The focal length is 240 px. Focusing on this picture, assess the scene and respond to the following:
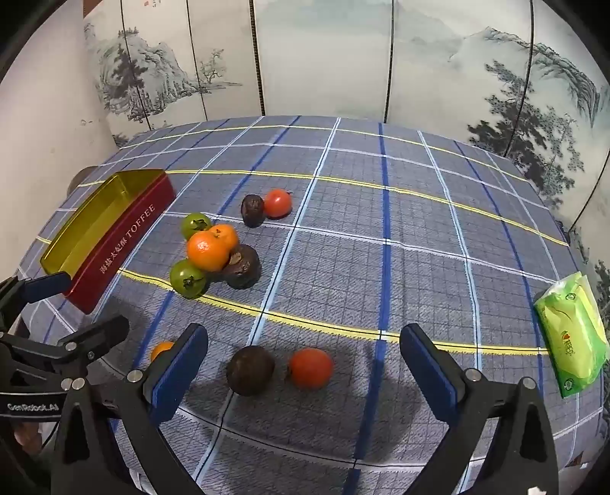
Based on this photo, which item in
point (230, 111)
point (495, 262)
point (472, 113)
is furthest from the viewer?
point (230, 111)

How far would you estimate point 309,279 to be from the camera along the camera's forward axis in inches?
8.73

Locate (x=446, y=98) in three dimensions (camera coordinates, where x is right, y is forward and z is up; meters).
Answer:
(0.498, 0.557, 0.556)

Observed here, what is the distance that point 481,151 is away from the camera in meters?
0.440

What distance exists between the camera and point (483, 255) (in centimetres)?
22.9

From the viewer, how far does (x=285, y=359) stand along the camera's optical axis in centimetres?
17.5

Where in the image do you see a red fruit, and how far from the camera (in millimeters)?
(311, 368), 146 millimeters

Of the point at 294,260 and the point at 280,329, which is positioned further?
the point at 294,260

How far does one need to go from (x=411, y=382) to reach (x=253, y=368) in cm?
12.3

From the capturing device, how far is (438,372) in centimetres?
6.4

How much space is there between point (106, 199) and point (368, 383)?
507 mm

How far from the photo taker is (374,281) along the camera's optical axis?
0.216m

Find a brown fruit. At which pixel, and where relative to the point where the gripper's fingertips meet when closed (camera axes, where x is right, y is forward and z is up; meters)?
[251,370], offset (-0.037, 0.015, -0.040)

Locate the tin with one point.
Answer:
(114, 244)

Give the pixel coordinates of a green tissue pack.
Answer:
(572,335)

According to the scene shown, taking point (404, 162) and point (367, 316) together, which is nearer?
point (367, 316)

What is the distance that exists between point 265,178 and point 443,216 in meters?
0.264

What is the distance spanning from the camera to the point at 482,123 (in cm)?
53.8

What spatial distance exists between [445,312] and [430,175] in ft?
0.845

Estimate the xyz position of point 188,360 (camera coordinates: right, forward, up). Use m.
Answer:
(-0.047, 0.082, -0.042)

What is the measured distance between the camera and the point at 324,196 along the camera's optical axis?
11.86 inches
